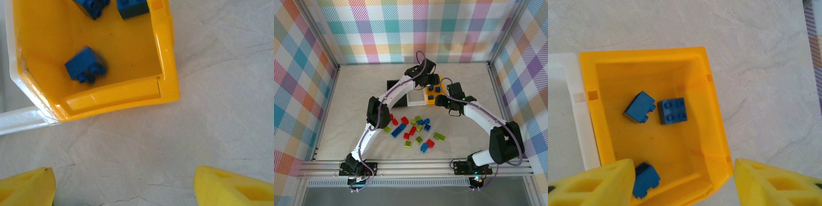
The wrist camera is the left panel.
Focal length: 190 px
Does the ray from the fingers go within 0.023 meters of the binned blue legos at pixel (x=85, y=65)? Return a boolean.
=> false
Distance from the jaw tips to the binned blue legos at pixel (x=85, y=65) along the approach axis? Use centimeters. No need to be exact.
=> 11 centimeters
